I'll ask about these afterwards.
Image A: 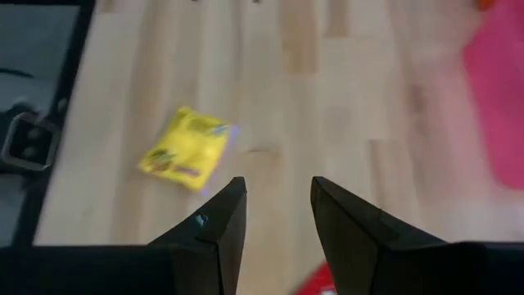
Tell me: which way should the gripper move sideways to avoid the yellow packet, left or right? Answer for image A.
Right.
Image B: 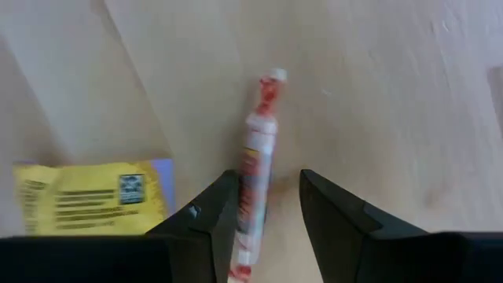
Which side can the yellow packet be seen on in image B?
Left.
